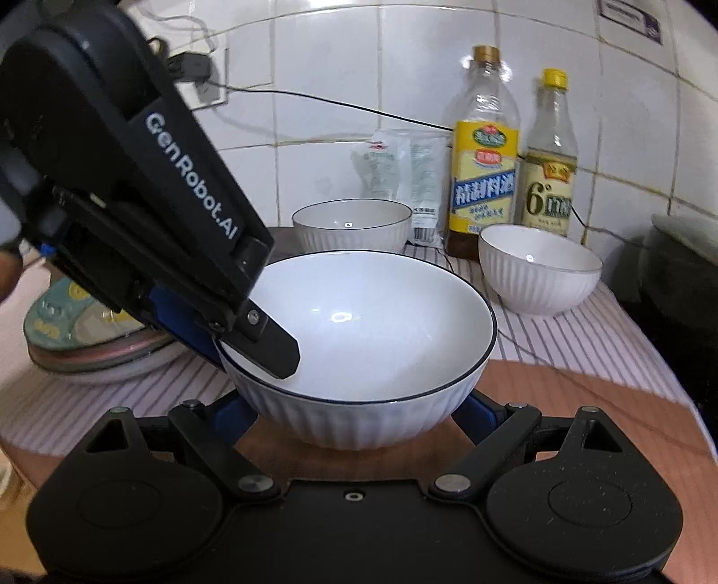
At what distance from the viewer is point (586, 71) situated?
0.27m

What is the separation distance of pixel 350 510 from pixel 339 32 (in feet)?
1.63

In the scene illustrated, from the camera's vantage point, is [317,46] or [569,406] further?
[317,46]

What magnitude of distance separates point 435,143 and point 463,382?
14.90 inches

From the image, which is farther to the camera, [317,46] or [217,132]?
[217,132]

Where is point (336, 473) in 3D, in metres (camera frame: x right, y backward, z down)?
(-0.008, -0.144, 0.076)

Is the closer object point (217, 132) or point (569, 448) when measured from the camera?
point (569, 448)

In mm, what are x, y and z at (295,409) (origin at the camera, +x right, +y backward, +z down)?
(-16, -88, 27)

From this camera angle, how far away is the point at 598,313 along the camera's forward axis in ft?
0.89

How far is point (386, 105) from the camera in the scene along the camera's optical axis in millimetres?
375

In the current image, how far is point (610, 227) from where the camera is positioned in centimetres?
36.7

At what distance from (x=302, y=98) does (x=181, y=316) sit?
398mm

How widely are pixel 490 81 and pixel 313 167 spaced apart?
10.51 inches

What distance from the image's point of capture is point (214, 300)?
0.270 ft

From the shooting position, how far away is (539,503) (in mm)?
46

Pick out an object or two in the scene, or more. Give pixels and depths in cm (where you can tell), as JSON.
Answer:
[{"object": "larger white bowl", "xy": [352, 224]}, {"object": "smaller white bowl", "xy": [538, 269], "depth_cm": 21.8}, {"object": "teal egg plate", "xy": [67, 324], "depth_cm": 20.7}]

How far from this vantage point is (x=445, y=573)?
1.43 inches

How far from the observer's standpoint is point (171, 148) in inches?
1.98
